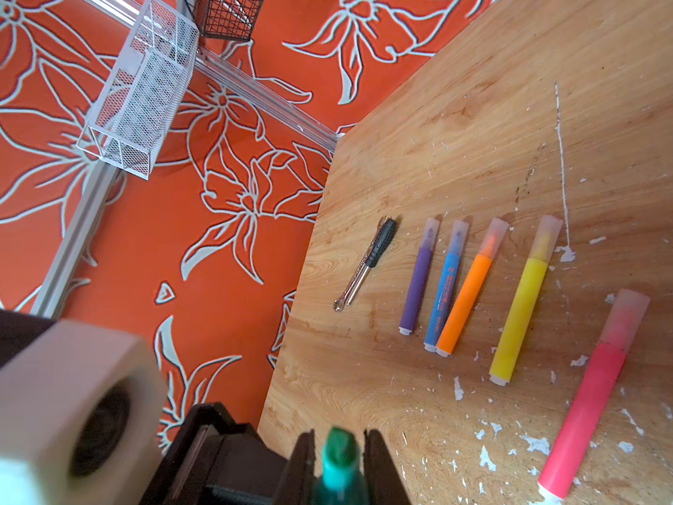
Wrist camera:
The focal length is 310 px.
Suppose the picture is reflected across a vertical line. Would the purple pen at (423, 263) then sit to the left or right of the pink-red pen at (630, 306)?
right

If this photo were cropped to just its left half, would most of the translucent pen cap at (550, 224) survive the crop?
no

If you guide a person facing the camera toward the pink-red pen at (630, 306) by clock directions, with 12 straight ahead, is it closer to 9 o'clock or 3 o'clock?
9 o'clock

If a pointer landed on the purple pen at (423, 263) when it was meant for the translucent pen cap at (550, 224), which direction would correct it, right or left?
right

Considering only the pink-red pen at (630, 306) and the purple pen at (423, 263), is the pink-red pen at (630, 306) in the background or the foreground?
the foreground

